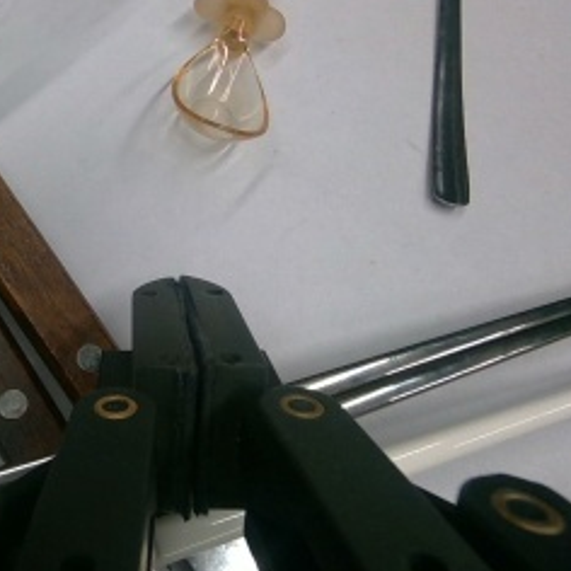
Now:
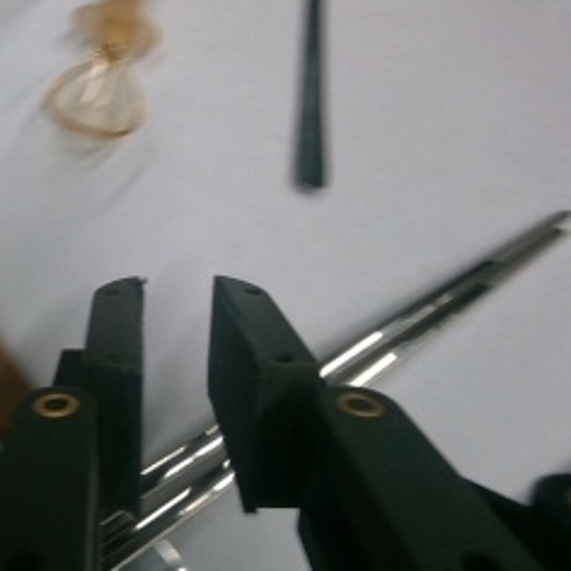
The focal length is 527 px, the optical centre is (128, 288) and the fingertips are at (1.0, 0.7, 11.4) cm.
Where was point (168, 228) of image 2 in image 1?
[295, 239]
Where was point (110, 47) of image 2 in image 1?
[238, 35]
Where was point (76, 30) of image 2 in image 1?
[193, 14]
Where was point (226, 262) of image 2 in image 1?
[358, 280]
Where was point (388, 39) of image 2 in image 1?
[530, 40]
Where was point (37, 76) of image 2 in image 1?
[152, 63]
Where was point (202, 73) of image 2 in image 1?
[328, 69]
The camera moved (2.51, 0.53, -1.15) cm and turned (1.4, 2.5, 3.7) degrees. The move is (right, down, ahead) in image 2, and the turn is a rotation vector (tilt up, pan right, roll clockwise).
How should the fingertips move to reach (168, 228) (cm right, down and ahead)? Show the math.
Match in image 1: (295, 239)
Lens distortion: small
Without the rotation = (295, 239) rotated by (-1.4, -2.5, -3.7) degrees = (267, 243)
Parallax in x = 267 - 168 = 99 px
Pixels from centre = 267 - 128 = 139 px
Depth = (focal length * move right - pixels from centre * move ahead) / parallax = (527 * 2.51 - 139 * (-1.15)) / 99 = (1322.77 - (-159.85)) / 99 = 1482.62 / 99 = 15.0 cm
Right of the camera = (x - centre x) * depth / focal length = (168 - 128) * 15.0 / 527 = 1.1 cm
Down from the camera = (y - centre y) * depth / focal length = (228 - 288) * 15.0 / 527 = -1.7 cm
From the fingertips = (right, down, depth) - fingertips = (1.1, -1.7, 15.0) - (1.0, 0.7, 11.4) = (0.1, -2.4, 3.6) cm
Between the fingers? no
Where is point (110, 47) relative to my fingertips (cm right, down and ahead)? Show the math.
Match in image 1: (238, 35)
Lens distortion: small
Without the rotation = (238, 35) rotated by (-1.4, -2.5, -3.7) degrees = (197, 47)
Parallax in x = 197 - 110 = 87 px
Pixels from centre = 197 - 128 = 69 px
Depth = (focal length * move right - pixels from centre * move ahead) / parallax = (527 * 2.51 - 69 * (-1.15)) / 87 = (1322.77 - (-79.35)) / 87 = 1402.12 / 87 = 16.1 cm
Right of the camera = (x - centre x) * depth / focal length = (110 - 128) * 16.1 / 527 = -0.5 cm
Down from the camera = (y - centre y) * depth / focal length = (47 - 288) * 16.1 / 527 = -7.4 cm
From the fingertips = (right, down, depth) - fingertips = (-0.5, -7.4, 16.1) - (1.0, 0.7, 11.4) = (-1.5, -8.1, 4.7) cm
Between the fingers? no
